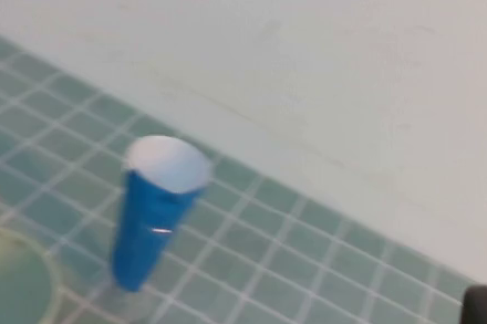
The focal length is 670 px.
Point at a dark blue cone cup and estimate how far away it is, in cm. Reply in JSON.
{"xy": [167, 173], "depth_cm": 44.3}
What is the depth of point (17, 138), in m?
0.61
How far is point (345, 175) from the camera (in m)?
0.66
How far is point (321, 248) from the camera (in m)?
0.62
